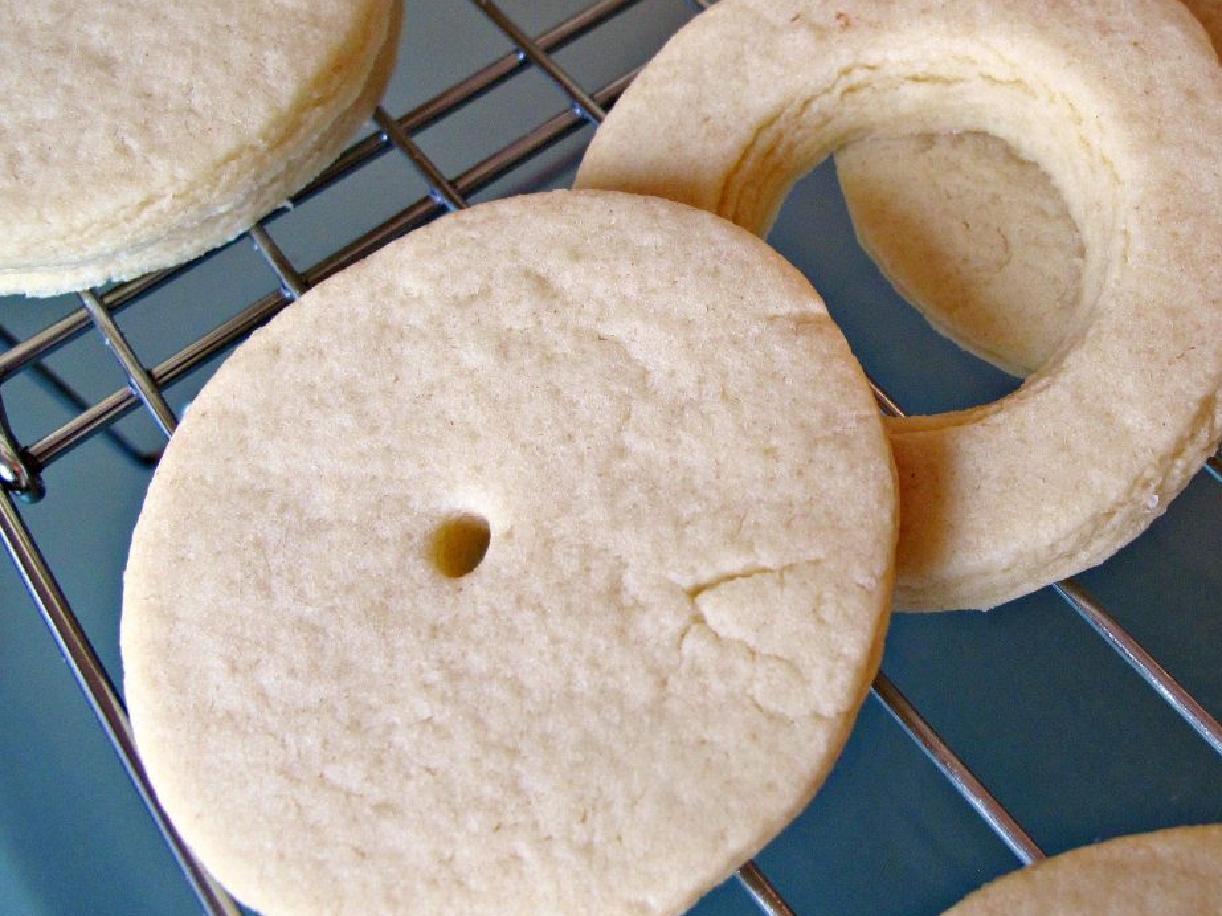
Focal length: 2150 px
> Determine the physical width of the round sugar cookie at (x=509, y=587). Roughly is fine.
0.07 m
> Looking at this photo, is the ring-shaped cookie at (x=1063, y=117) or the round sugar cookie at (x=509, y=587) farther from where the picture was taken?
the ring-shaped cookie
